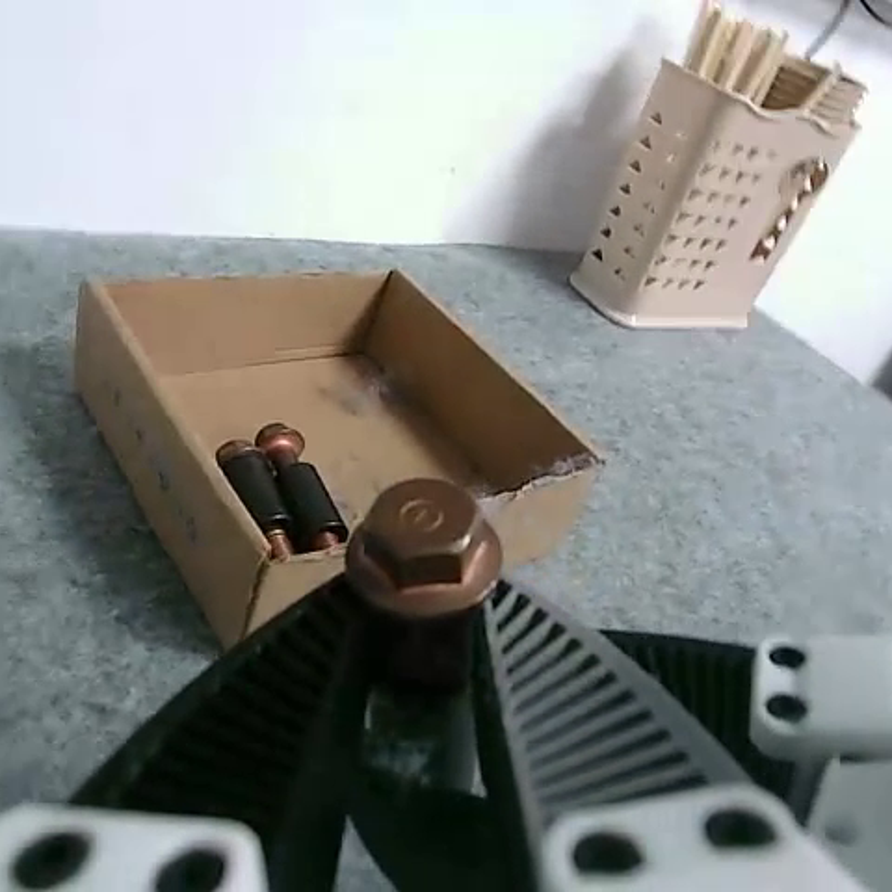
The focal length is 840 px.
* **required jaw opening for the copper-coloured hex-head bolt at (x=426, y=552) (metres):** 0.02
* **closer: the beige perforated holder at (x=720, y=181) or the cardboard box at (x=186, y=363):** cardboard box
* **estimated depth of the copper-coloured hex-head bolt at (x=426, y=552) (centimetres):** 11
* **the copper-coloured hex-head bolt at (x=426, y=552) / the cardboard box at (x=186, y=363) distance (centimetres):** 29
